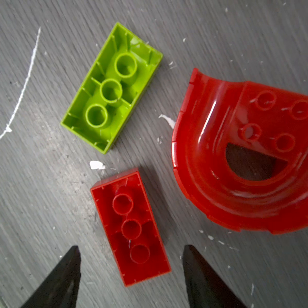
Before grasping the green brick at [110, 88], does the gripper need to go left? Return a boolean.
True
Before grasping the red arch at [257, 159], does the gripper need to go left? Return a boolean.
False
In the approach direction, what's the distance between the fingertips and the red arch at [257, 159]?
1.8 in
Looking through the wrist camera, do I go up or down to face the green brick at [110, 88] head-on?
Up
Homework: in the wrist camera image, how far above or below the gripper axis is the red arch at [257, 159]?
Up: 1.2 in
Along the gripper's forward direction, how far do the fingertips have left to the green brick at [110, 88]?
1.9 in
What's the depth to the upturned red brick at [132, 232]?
4.2 in
